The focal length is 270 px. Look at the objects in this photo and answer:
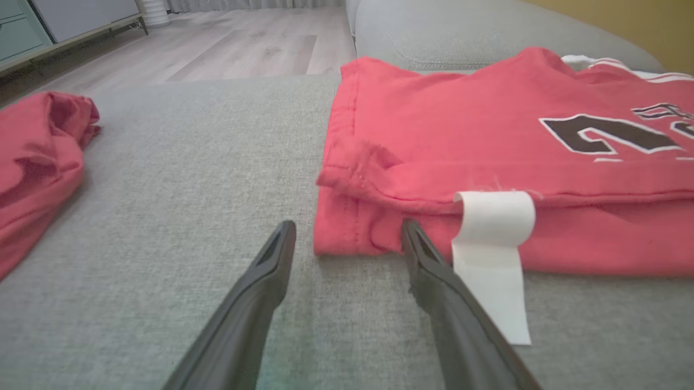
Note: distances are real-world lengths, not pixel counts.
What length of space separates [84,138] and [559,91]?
1.156 ft

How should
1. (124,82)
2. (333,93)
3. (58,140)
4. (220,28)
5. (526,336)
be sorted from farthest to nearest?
(220,28), (124,82), (333,93), (58,140), (526,336)

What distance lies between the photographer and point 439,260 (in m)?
0.08

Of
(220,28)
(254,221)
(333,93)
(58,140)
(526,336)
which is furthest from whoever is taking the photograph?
(220,28)

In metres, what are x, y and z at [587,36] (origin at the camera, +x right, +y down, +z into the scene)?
(0.482, -0.345, 0.503)

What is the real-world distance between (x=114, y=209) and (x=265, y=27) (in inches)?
103.00

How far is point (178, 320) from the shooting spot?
9.5 cm

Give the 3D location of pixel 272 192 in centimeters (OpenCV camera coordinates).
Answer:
(-3.9, -0.8, 13.8)

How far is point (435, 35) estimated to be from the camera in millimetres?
494

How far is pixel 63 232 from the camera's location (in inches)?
4.91

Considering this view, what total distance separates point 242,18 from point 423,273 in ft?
10.61

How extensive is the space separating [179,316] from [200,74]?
165.4cm

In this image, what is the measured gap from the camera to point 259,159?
159 millimetres

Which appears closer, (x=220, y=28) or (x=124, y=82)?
(x=124, y=82)

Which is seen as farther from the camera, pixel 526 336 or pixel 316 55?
pixel 316 55

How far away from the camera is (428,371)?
0.270 ft

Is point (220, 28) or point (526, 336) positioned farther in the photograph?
point (220, 28)

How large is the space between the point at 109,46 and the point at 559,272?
2.87 m

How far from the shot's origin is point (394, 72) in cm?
23.9

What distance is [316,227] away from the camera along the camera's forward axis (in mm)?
108

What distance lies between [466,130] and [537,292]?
0.11 m

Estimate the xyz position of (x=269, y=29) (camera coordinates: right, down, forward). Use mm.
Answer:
(-636, -1454, 2129)

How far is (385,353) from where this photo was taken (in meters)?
0.09
